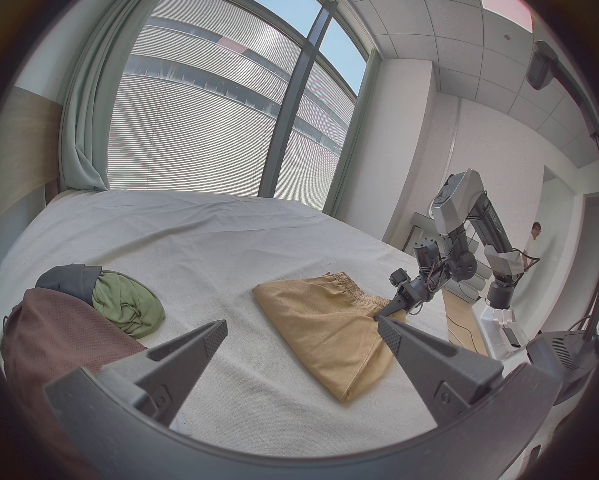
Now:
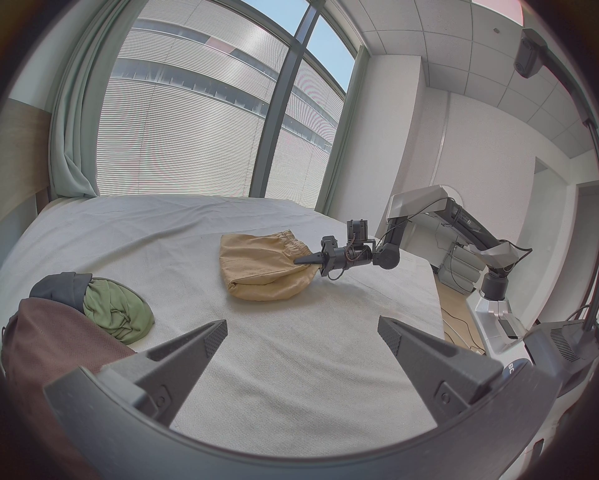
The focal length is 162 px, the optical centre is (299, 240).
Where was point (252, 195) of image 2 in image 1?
[261, 195]
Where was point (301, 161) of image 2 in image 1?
[311, 162]
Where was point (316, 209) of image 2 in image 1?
[324, 211]
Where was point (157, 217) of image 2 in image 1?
[168, 213]
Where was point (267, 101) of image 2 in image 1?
[278, 102]
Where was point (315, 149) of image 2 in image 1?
[324, 151]
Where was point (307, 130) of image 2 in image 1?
[316, 132]
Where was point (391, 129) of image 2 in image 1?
[402, 133]
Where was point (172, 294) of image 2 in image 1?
[183, 290]
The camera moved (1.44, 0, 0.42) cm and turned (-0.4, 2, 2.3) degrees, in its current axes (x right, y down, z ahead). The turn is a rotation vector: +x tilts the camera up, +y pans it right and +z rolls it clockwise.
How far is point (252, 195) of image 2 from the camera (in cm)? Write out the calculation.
Same point in image 1: (261, 195)
Lens distortion: small
Corrected for the turn = (261, 195) rotated by (0.4, -2, -2.3) degrees = (253, 195)
Disparity in x = 253 - 252 = 1 px, too small to triangulate
Depth by eye ≈ 150.6 cm
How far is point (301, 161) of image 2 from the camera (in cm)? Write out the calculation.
Same point in image 1: (311, 162)
Lens distortion: small
Corrected for the turn = (311, 162) rotated by (0.4, -2, -2.3) degrees = (302, 160)
Disparity in x = 302 - 301 = 1 px, too small to triangulate
Depth by eye ≈ 173.4 cm
